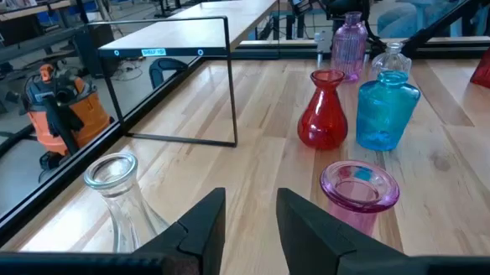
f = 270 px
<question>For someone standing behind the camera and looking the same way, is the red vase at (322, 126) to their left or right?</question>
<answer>right</answer>
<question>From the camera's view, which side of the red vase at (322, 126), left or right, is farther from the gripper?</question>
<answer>right</answer>
